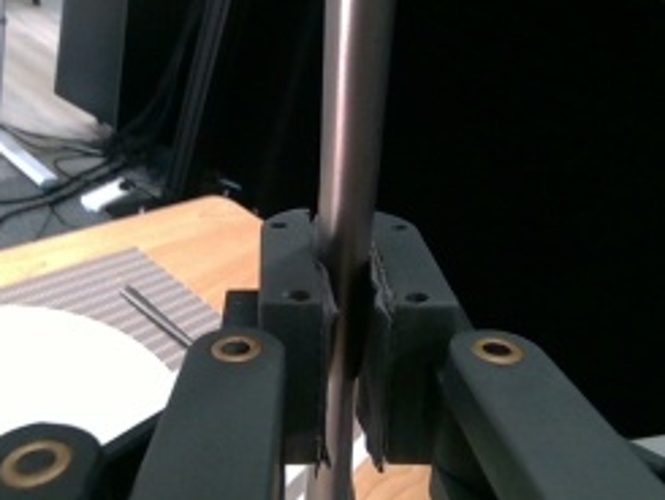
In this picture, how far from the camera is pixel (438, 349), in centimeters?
about 8.4 cm
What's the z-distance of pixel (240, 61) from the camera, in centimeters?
about 163.7 cm
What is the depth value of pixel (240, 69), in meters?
about 1.648 m
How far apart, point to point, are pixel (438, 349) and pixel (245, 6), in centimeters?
about 160.6 cm
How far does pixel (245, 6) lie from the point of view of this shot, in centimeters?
about 153.6 cm
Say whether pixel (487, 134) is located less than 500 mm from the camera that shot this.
no
